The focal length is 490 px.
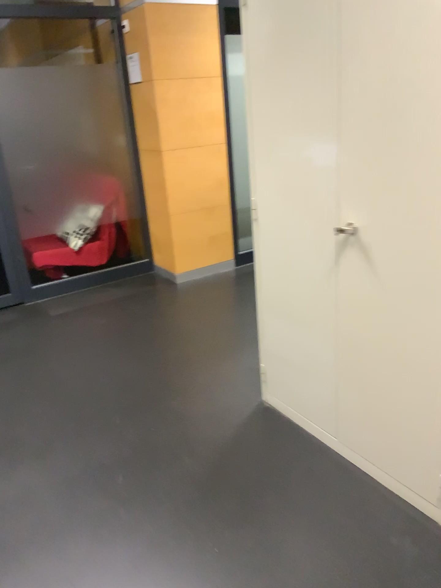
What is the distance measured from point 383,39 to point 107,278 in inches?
128

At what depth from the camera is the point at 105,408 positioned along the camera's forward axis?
2443mm

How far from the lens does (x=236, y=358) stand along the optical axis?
2.86m

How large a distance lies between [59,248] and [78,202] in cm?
41

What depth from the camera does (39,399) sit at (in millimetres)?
2564

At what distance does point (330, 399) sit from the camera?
1.98 metres

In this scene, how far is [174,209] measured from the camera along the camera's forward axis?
396 centimetres

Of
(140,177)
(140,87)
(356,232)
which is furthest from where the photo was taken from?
(140,177)

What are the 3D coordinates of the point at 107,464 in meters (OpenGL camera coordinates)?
(-0.47, -0.74, -2.06)

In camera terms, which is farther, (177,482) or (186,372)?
(186,372)

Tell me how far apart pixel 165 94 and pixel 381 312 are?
272cm

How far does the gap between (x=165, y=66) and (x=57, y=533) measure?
10.3 ft

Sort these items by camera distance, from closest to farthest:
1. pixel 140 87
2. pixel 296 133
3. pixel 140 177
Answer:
pixel 296 133
pixel 140 87
pixel 140 177

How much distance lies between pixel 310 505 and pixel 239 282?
245 cm

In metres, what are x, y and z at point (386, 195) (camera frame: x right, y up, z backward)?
(0.50, 0.28, -1.49)

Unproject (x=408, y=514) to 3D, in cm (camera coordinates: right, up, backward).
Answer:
(65, -78, -168)

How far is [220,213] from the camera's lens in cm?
427

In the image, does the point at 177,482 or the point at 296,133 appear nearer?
the point at 296,133

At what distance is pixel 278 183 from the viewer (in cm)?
191

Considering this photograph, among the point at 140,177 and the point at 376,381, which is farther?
the point at 140,177

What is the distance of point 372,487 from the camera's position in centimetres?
182

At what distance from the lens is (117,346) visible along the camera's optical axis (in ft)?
10.1

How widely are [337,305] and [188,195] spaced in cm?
244
